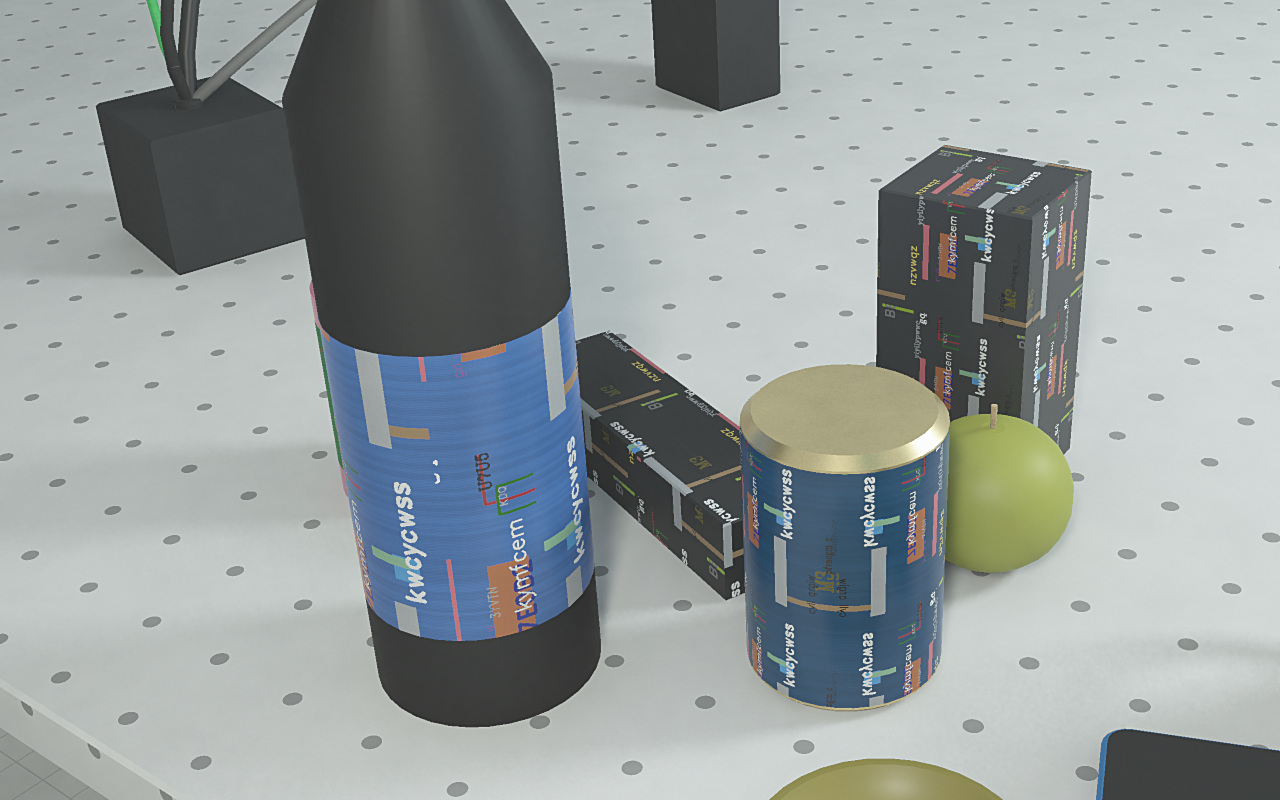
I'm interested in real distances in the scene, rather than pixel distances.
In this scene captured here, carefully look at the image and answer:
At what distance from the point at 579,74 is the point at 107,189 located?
1.231 feet

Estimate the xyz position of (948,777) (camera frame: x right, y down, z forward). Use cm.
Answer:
(10.3, 12.6, 54.9)

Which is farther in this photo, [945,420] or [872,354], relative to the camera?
[872,354]

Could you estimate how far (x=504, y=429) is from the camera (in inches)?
21.87

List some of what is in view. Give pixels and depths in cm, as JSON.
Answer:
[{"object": "box", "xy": [985, 283], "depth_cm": 67.7}]

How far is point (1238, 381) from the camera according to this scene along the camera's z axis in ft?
2.645

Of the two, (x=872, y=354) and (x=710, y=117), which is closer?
(x=872, y=354)

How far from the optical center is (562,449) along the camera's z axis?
0.579m

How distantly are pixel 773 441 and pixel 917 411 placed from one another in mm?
54

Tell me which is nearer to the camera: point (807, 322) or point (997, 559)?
point (997, 559)

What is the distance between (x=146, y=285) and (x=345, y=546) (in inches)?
13.25

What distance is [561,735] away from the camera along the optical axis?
604 mm

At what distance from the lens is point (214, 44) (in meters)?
1.430

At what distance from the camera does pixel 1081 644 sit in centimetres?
63.4

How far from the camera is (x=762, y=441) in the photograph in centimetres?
56.9

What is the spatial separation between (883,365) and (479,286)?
10.02 inches

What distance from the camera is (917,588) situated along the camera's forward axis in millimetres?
585

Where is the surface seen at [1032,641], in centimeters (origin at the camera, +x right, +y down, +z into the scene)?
(15.2, 9.3, 63.7)
